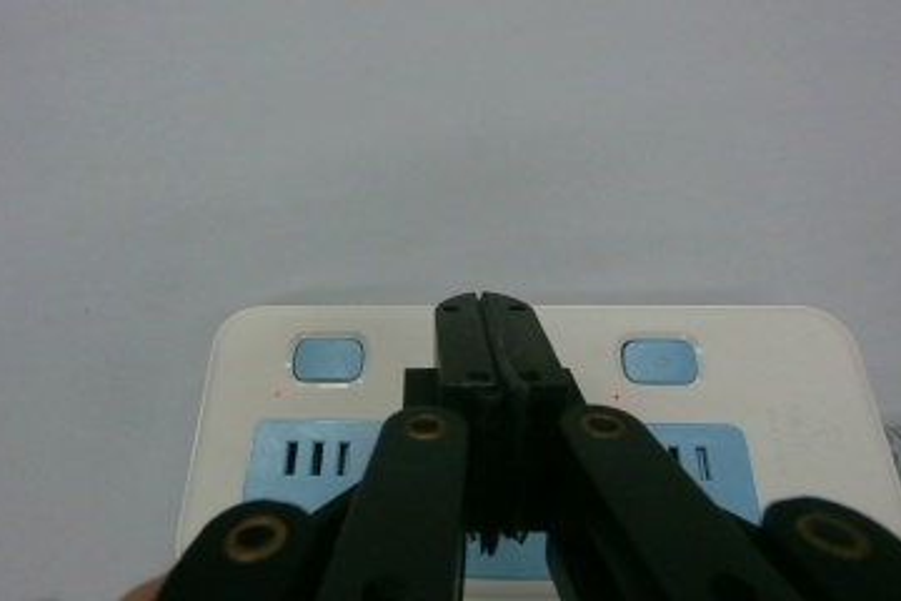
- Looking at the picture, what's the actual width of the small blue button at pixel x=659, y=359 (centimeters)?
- 1.2 centimeters, roughly.
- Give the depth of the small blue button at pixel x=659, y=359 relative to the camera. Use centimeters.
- The camera is 13.6 centimeters from the small blue button at pixel x=659, y=359.
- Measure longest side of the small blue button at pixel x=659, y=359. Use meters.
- That's around 0.018 meters.
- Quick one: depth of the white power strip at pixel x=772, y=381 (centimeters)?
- Looks like 13.2 centimeters.
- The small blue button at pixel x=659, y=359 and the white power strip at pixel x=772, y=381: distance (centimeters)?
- About 2.7 centimeters apart.
